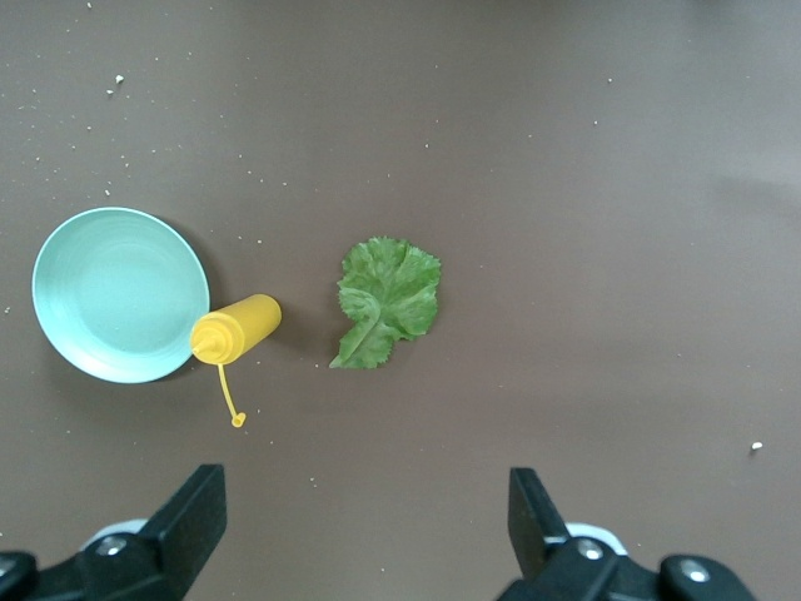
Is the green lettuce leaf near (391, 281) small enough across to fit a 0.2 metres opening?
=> Yes
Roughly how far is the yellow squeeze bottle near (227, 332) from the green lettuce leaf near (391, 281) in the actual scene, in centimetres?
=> I get 19.8 centimetres.
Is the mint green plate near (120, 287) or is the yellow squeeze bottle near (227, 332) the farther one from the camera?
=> The mint green plate is the more distant one.
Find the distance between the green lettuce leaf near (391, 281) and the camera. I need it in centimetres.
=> About 54.6 centimetres.
